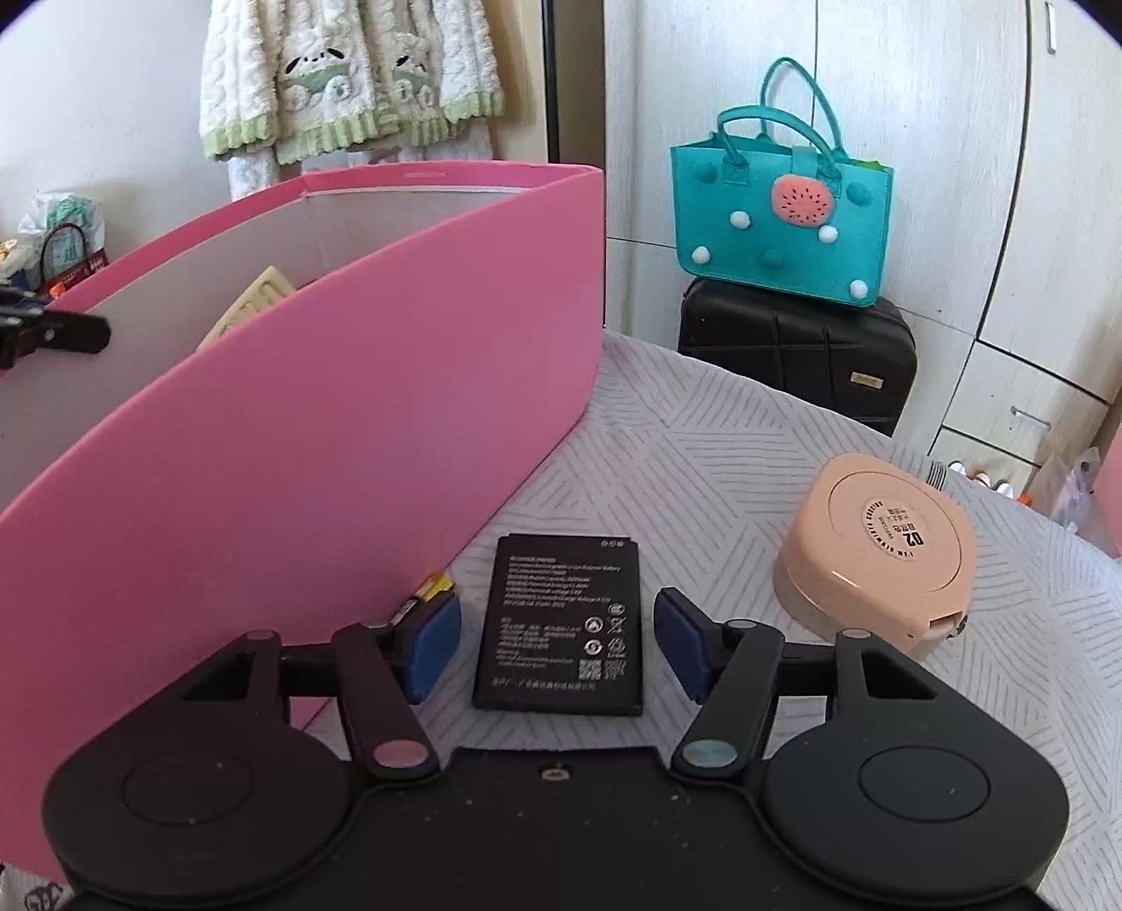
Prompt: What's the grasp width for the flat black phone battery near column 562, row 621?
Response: Roughly 5.0cm.

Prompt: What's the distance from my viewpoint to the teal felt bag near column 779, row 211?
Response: Maybe 56.8cm.

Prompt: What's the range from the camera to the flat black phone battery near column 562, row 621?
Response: About 16.1cm.

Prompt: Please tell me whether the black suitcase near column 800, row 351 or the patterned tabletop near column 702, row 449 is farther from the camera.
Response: The black suitcase is further away.

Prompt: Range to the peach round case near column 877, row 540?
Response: Around 15.3cm.

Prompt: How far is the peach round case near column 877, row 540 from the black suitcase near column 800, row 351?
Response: Looks like 60.2cm.

